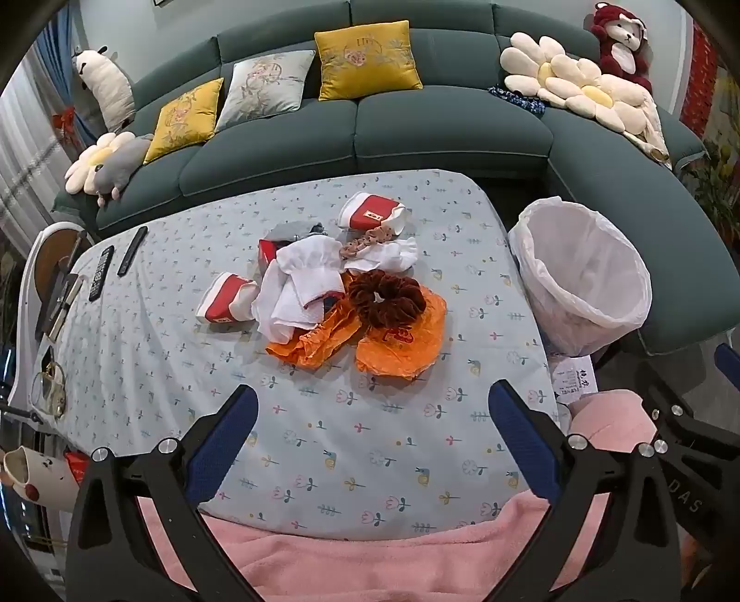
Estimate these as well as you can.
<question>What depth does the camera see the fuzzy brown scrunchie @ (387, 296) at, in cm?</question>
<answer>32.8 cm, roughly.</answer>
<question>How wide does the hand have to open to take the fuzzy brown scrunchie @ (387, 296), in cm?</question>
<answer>roughly 7.6 cm</answer>
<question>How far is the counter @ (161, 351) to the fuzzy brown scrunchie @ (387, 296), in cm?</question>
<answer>approx 36.2 cm</answer>
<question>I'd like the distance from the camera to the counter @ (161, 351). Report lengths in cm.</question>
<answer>I'd estimate 35.7 cm.</answer>
